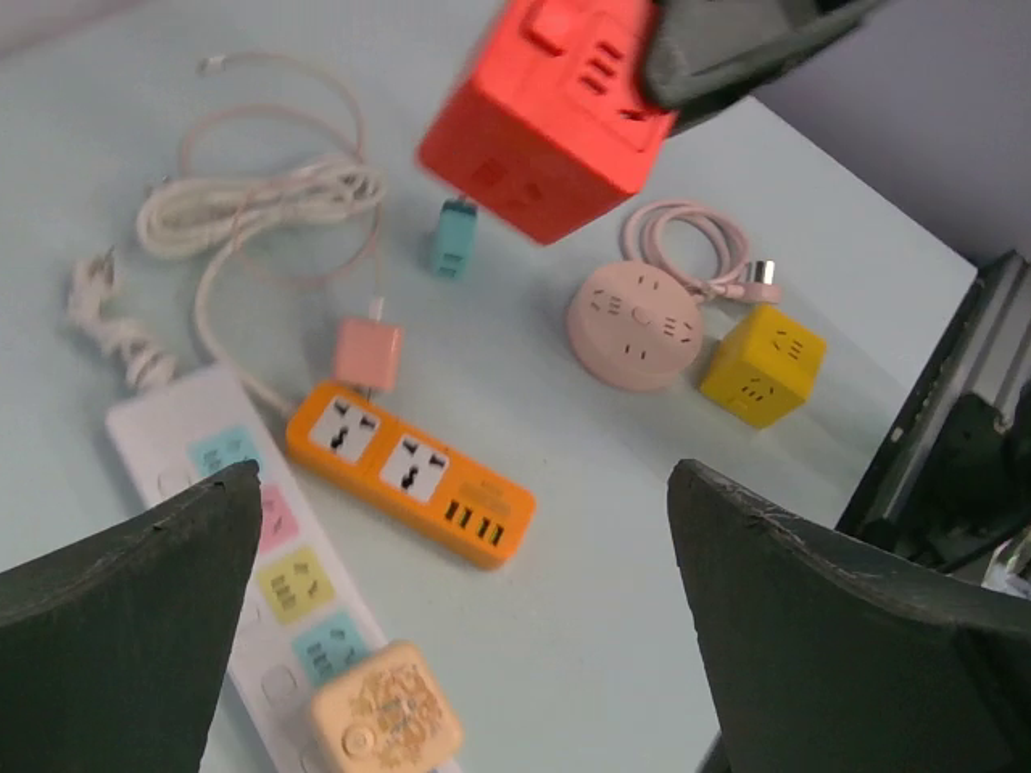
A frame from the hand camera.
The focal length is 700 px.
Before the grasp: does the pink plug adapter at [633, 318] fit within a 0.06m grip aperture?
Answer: No
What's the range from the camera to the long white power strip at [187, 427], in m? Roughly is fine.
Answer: ~0.41m
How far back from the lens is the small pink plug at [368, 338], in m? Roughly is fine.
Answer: ~0.45m
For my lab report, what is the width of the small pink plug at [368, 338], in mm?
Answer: ~40mm
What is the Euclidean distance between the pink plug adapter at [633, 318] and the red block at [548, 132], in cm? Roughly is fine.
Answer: ~34cm
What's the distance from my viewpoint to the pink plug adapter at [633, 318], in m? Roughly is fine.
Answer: ~0.52m
